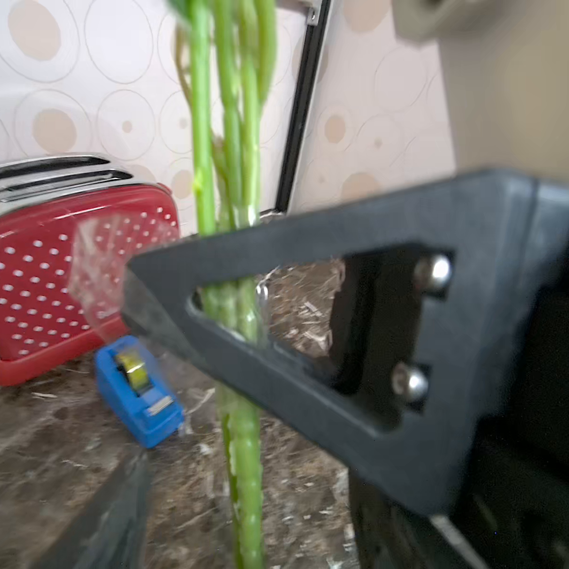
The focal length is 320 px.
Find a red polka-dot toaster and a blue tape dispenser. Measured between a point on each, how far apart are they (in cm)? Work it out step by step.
Red polka-dot toaster: pixel (11, 212), depth ≈ 30.9 cm
Blue tape dispenser: pixel (137, 394), depth ≈ 35.4 cm
Gap across the image ≈ 21.0 cm
Depth gap = 35.4 − 30.9 = 4.5 cm
Total distance = √(gap across the image² + depth gap²) = √(21.0² + 4.5²) = 21.5 cm
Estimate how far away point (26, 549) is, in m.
0.27
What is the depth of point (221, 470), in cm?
33.7
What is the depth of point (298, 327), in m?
0.52
